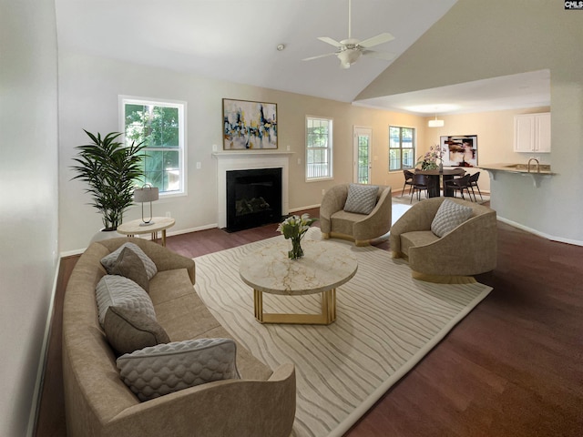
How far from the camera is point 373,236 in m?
4.51

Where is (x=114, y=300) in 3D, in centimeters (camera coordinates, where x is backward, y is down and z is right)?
(-160, 42, -91)

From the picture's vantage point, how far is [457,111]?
9.87m

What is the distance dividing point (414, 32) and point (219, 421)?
725cm

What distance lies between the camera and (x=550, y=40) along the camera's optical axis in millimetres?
4656

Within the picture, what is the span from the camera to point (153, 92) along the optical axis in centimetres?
495

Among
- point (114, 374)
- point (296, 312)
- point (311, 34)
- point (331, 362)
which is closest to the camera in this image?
point (114, 374)

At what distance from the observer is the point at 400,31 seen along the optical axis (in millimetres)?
5961

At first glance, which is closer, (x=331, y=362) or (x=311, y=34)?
(x=331, y=362)

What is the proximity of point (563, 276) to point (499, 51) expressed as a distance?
3.99m

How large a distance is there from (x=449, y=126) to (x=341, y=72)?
566cm

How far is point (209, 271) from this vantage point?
12.3 ft

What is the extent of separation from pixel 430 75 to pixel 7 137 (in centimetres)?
702

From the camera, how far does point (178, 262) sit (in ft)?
9.13

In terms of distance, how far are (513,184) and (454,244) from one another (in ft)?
11.9

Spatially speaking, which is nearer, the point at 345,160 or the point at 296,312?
the point at 296,312

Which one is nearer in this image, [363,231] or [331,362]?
[331,362]

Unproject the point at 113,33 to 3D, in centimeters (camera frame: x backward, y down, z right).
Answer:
(-414, -247, -237)

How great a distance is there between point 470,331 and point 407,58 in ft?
20.4

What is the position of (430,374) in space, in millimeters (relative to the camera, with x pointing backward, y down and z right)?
(-1993, 1001, 890)

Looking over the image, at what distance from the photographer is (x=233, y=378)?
3.93 ft

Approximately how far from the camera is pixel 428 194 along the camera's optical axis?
26.3 ft

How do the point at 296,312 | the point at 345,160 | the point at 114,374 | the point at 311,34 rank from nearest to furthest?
1. the point at 114,374
2. the point at 296,312
3. the point at 311,34
4. the point at 345,160
